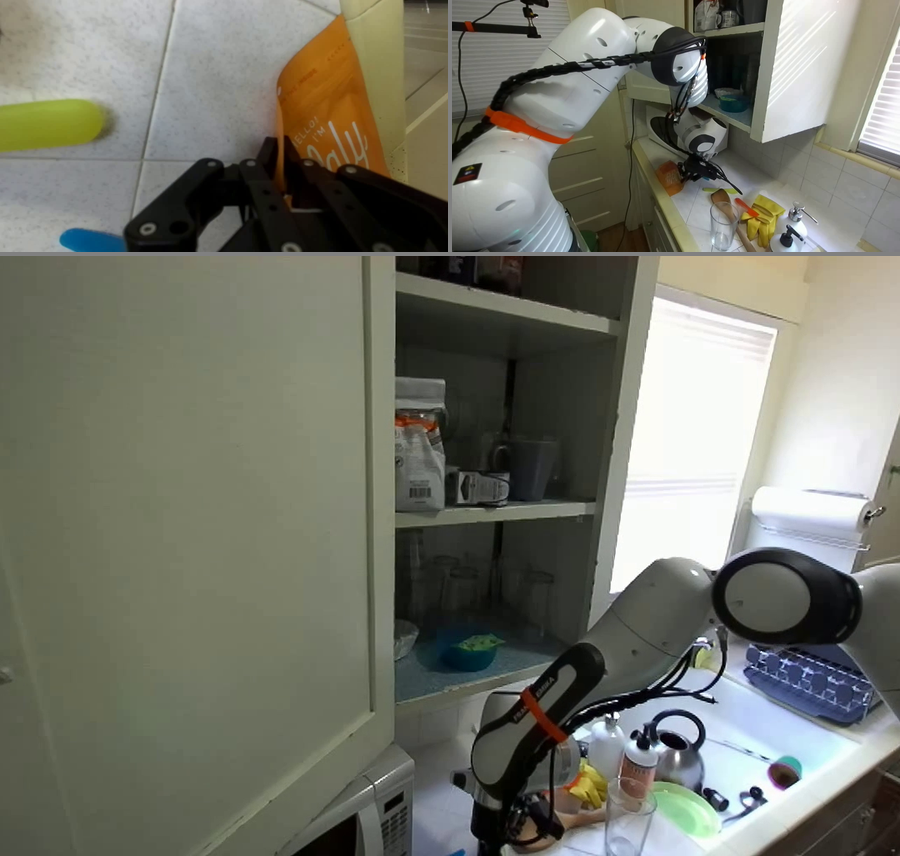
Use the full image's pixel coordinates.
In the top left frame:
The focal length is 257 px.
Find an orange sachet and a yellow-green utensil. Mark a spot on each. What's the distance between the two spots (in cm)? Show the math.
Orange sachet: pixel (325, 94), depth: about 16.9 cm
Yellow-green utensil: pixel (52, 124), depth: about 11.4 cm
Gap across the image: about 14.4 cm
Depth gap = 16.9 - 11.4 = 5.5 cm
Distance = sqrt(gap across the image^2 + depth gap^2) = sqrt(14.4^2 + 5.5^2) = 15.4 cm
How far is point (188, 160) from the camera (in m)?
0.158
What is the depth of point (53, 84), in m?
0.113
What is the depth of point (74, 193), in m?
0.136
